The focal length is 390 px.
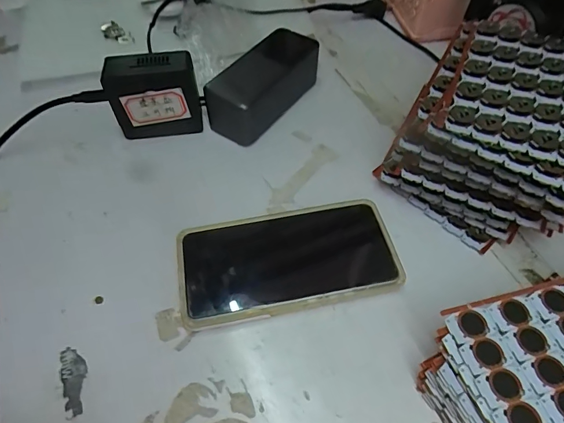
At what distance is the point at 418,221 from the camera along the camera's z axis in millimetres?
342

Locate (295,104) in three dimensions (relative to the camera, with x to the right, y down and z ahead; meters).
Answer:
(0.014, -0.115, 0.422)

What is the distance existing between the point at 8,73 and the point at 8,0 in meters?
0.187

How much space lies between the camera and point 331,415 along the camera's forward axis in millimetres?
252

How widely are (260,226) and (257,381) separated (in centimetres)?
12.0

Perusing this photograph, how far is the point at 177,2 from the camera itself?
49.5cm

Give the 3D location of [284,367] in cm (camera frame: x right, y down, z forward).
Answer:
(0.2, 10.6, 26.5)

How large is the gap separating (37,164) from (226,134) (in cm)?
17.8

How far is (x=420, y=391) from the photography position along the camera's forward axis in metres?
0.257

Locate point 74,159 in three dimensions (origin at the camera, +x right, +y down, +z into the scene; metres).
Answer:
(-0.198, -0.050, 0.374)

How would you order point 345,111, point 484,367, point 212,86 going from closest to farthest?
1. point 484,367
2. point 212,86
3. point 345,111

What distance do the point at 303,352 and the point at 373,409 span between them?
57 millimetres

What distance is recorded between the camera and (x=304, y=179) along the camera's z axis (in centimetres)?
36.4

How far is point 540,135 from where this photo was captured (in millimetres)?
264

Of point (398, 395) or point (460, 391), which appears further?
point (398, 395)

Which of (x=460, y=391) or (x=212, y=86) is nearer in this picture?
(x=460, y=391)

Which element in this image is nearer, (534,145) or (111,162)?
(534,145)

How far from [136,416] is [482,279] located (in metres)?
0.272

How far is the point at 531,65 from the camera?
0.313 meters

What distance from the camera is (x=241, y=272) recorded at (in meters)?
0.346

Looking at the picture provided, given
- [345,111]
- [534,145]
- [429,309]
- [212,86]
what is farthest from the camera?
[345,111]

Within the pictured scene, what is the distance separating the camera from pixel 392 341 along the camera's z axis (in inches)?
11.08

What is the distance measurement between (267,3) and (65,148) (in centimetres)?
38.1
